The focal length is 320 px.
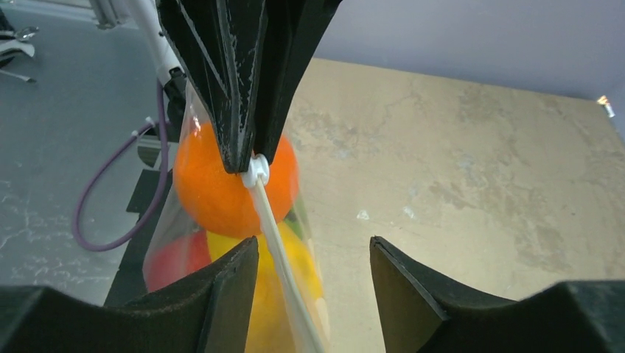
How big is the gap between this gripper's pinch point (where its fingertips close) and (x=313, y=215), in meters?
0.296

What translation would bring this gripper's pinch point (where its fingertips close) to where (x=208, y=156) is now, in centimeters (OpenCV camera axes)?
(-5.6, -3.9, 2.0)

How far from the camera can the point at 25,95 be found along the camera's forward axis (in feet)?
1.578

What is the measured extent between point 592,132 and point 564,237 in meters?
0.287

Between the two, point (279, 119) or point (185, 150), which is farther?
point (185, 150)

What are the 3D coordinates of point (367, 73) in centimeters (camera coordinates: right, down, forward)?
(9.6, -21.0, 62.6)

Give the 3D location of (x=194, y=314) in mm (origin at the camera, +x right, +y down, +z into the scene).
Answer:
(-27, 29, 68)

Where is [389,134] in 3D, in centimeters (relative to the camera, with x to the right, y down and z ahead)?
(12.1, -7.8, 54.4)

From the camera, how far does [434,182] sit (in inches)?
19.76

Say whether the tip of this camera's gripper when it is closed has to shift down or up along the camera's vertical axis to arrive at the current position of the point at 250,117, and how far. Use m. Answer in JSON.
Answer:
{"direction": "up", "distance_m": 0.052}

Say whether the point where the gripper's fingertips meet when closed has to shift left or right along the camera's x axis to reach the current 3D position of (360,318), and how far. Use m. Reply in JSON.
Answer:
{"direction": "right", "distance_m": 0.052}

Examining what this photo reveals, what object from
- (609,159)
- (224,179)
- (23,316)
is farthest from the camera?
(609,159)

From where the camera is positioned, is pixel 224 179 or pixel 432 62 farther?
pixel 432 62

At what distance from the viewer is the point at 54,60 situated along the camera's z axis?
52.7 centimetres

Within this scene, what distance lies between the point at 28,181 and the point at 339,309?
428mm

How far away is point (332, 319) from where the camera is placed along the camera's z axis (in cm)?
37.3

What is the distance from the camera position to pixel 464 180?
0.512 meters

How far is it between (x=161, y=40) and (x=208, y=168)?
24.0 centimetres

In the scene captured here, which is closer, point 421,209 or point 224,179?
point 224,179

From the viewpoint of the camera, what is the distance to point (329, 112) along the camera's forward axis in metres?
0.555

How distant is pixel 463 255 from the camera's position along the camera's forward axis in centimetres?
44.0

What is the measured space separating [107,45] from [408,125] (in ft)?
1.809

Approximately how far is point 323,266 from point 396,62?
46.4 cm

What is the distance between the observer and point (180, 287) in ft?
0.259

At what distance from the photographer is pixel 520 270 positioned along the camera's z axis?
43.9cm

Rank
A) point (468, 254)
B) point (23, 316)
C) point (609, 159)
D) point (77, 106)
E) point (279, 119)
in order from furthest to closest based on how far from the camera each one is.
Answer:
1. point (609, 159)
2. point (77, 106)
3. point (468, 254)
4. point (279, 119)
5. point (23, 316)

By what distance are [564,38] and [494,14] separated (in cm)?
15.7
